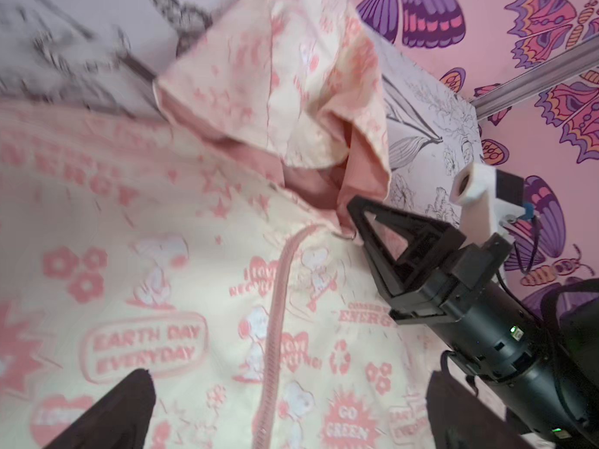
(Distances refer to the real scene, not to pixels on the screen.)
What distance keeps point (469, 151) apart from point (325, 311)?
1.545 ft

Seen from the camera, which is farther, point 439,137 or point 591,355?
point 439,137

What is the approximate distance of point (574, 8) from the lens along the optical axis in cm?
45.0

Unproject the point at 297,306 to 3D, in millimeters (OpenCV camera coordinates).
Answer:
(-2, 68, 257)

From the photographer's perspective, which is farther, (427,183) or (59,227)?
(427,183)

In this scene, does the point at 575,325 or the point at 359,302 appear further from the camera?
the point at 359,302

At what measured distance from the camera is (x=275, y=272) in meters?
0.251

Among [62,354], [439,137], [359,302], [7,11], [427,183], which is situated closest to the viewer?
[62,354]

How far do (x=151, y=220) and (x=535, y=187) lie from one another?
685 mm

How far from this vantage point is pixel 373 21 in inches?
17.86

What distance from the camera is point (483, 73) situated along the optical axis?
564 millimetres

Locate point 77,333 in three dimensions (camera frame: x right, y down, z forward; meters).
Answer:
(-0.123, 0.057, 0.159)

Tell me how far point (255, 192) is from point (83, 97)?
0.434 ft

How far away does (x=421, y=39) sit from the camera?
0.487 metres

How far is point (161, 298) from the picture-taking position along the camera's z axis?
0.192 m

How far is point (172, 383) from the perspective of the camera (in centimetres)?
18.9

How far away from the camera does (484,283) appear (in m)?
0.183

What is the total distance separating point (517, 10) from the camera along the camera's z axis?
44.8 cm

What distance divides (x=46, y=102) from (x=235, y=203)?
13.4 cm

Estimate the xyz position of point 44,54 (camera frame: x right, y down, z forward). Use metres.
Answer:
(-0.167, -0.104, 0.186)

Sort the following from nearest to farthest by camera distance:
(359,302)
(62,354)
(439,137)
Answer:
(62,354) → (359,302) → (439,137)

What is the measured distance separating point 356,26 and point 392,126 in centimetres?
14.7

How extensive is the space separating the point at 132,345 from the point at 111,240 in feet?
0.204
